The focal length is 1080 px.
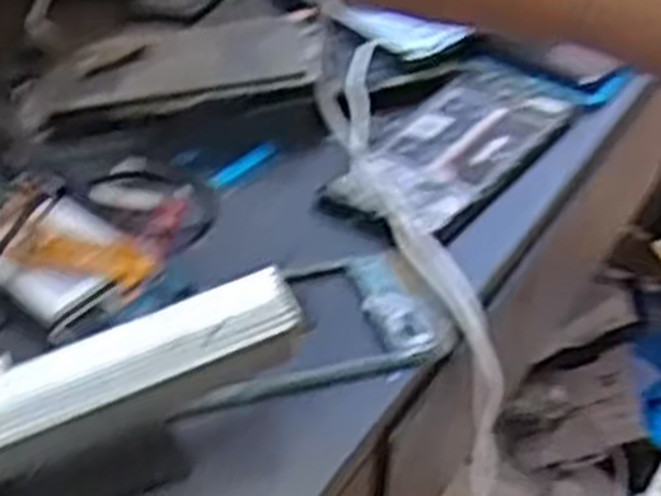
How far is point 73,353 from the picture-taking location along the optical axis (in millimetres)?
401

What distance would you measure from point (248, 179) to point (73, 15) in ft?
0.65

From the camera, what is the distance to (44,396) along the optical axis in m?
0.39

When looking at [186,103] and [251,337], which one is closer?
[251,337]

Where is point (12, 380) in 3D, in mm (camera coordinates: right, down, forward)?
(-119, 50, 395)

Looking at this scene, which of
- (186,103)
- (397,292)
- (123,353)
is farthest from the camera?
(186,103)

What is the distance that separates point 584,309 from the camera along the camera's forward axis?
3.871ft

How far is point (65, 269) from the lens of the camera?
1.694 feet

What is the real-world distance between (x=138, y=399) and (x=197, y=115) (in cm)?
24.0

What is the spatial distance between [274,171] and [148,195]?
74 millimetres

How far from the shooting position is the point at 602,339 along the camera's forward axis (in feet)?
3.86

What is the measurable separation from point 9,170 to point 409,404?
25.3cm

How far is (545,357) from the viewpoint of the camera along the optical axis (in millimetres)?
1172

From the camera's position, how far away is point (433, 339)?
50.7 cm

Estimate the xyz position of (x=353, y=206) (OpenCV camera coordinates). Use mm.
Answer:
(11, -21, 577)

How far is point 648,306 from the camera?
1185mm

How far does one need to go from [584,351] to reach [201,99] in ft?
2.27

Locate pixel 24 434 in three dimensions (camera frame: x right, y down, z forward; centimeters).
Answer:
(-11.3, 6.9, 38.9)

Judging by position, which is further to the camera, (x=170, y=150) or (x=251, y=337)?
(x=170, y=150)

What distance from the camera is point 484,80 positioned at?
66.1cm

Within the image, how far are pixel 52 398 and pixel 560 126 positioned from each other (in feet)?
1.17

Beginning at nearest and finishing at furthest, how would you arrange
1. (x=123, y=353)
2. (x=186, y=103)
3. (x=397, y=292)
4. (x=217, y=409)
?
(x=123, y=353) < (x=217, y=409) < (x=397, y=292) < (x=186, y=103)

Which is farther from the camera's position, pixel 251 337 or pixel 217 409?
pixel 217 409
